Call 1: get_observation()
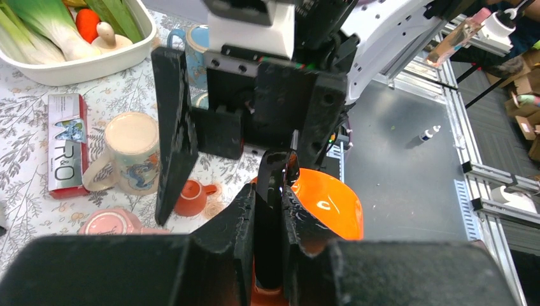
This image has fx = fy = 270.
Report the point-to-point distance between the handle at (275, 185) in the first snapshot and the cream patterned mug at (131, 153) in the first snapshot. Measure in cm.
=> I get 32.0 cm.
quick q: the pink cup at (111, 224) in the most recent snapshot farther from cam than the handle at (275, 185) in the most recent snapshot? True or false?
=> true
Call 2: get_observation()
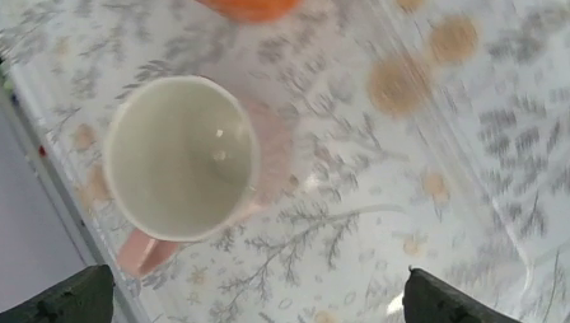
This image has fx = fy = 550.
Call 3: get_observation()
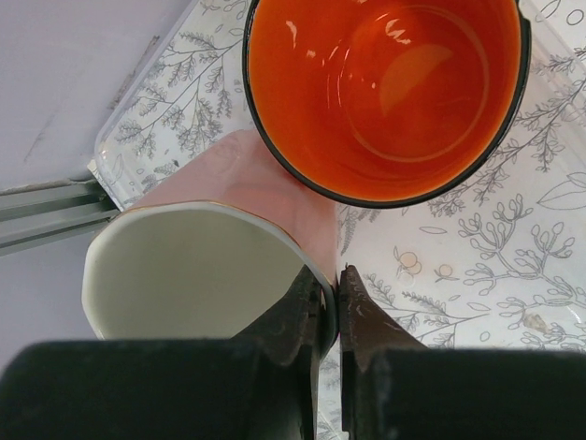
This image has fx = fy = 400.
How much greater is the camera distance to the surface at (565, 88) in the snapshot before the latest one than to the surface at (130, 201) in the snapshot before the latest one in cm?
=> My estimate is 4.8 cm.
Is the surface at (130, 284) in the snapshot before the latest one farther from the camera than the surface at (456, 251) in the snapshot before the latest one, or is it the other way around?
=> The surface at (130, 284) in the snapshot before the latest one is further.
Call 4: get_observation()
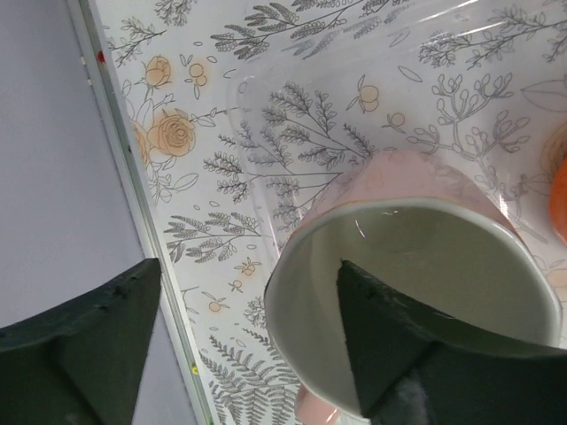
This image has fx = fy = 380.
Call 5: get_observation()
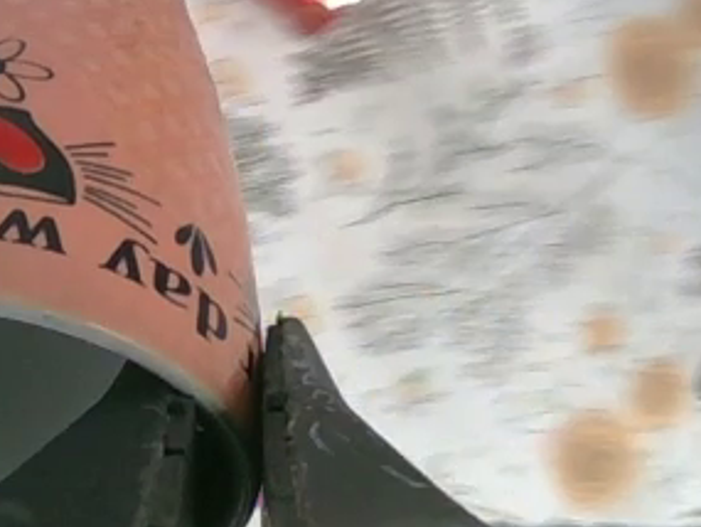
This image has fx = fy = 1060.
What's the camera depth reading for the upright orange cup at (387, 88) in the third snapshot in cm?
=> Around 19.9 cm.
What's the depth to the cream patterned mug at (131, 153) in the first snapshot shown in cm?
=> Maybe 37.9 cm.
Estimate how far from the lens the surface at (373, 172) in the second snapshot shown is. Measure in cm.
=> 35.8 cm from the camera.
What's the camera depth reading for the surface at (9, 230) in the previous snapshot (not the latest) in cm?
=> Roughly 20.7 cm from the viewpoint.
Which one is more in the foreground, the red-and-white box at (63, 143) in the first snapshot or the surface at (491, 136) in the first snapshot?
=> The red-and-white box at (63, 143) in the first snapshot sits closer.
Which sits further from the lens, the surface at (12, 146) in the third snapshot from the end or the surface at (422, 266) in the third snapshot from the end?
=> The surface at (12, 146) in the third snapshot from the end sits farther back.
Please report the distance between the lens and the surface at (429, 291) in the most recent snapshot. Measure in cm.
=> Close to 43.4 cm.
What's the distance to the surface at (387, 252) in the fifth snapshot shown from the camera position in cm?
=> Around 42.8 cm.
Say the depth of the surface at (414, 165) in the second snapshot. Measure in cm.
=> Looks like 35.2 cm.
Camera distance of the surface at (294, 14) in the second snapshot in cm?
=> 36.9 cm.
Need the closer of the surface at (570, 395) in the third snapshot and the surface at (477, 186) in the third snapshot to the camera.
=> Going with the surface at (570, 395) in the third snapshot.
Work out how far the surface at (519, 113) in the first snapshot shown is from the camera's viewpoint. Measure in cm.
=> Its depth is about 264.7 cm.
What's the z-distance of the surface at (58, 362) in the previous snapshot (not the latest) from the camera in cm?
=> I'd say 6.7 cm.
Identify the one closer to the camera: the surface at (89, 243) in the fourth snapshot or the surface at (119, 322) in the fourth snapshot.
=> The surface at (119, 322) in the fourth snapshot is nearer the lens.
